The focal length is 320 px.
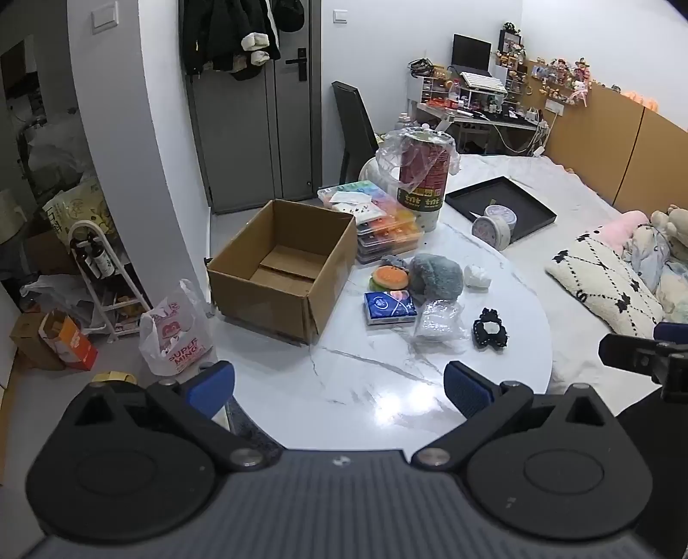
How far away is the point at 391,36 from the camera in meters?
1.543

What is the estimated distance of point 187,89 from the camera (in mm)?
1428

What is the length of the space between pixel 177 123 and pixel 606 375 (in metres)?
1.870

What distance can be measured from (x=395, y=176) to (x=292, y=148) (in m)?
1.560

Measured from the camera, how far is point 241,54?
1262 mm

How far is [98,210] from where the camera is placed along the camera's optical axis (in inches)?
35.27

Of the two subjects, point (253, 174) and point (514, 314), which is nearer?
point (514, 314)

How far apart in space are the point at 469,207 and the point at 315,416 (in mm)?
1158

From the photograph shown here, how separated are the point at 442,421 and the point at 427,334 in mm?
124

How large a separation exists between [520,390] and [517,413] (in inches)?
0.46

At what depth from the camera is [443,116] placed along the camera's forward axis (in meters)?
1.631

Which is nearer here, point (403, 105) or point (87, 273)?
point (87, 273)

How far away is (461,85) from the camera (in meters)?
1.670

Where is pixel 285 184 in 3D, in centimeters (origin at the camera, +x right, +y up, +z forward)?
(-37.1, 70.3, 208.7)

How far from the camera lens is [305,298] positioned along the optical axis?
381mm

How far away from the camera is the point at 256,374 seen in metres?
0.411

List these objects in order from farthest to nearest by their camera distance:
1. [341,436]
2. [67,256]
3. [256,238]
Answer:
[67,256] → [256,238] → [341,436]

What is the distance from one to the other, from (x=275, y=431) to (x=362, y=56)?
6.734ft

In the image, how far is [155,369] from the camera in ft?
3.432

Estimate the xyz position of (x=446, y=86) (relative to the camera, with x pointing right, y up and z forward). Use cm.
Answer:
(69.4, 130.8, 169.5)

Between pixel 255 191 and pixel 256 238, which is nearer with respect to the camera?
pixel 256 238

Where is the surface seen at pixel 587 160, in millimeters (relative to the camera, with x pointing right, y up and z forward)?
(1675, 865, 1556)

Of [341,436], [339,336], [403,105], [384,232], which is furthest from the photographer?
[403,105]
